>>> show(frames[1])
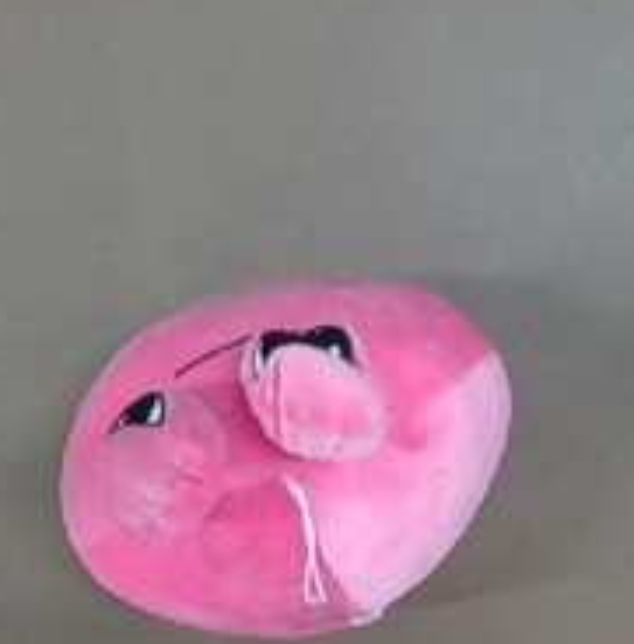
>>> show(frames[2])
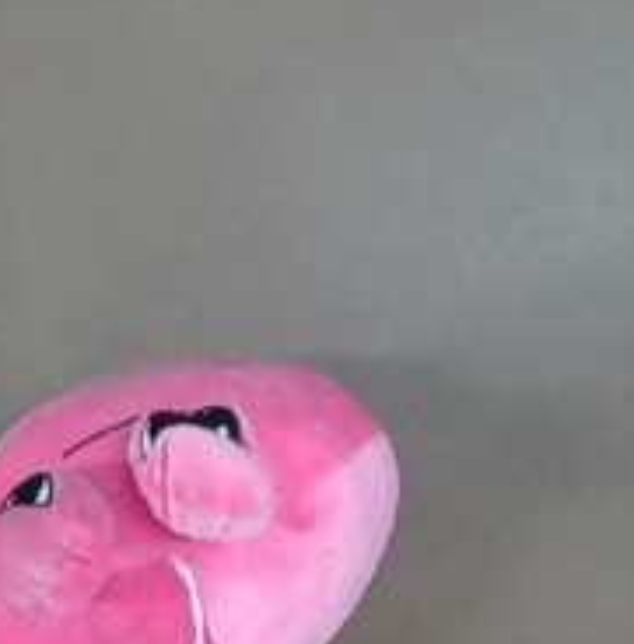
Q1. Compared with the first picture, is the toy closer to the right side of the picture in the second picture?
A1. No.

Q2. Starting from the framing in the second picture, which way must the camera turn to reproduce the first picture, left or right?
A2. Left.

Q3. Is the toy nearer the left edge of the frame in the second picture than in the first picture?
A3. Yes.

